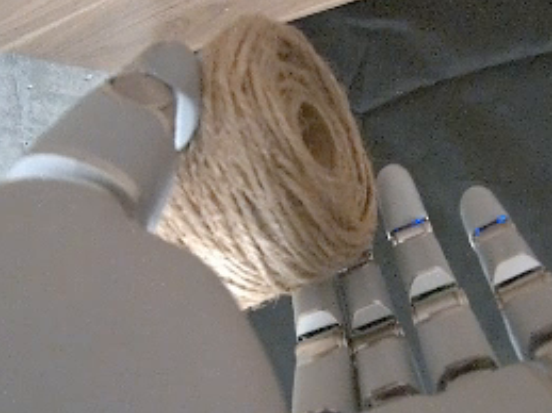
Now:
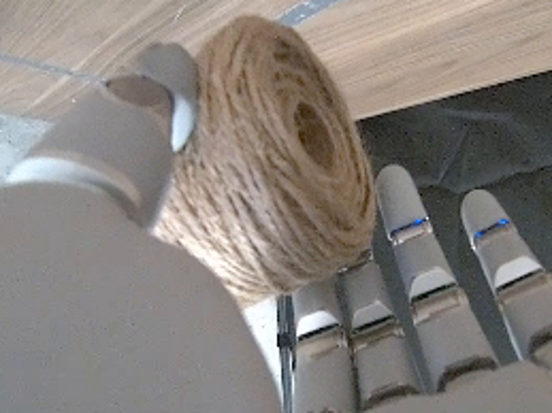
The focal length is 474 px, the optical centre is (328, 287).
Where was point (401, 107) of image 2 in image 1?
[301, 15]
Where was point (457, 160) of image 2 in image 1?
[359, 74]
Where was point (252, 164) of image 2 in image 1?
moved
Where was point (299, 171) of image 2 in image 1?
moved
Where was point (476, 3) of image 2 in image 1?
out of view
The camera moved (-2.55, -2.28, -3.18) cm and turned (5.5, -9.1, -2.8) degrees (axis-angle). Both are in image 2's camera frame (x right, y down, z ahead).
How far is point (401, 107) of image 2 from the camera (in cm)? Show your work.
Match in image 1: (301, 15)
Lens distortion: small, but non-square pixels can throw off triangulation
Depth by eye ≈ 60.3 cm
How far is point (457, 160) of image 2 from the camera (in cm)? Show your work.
Match in image 1: (359, 74)
Lens distortion: small, but non-square pixels can throw off triangulation
Depth by eye ≈ 56.7 cm
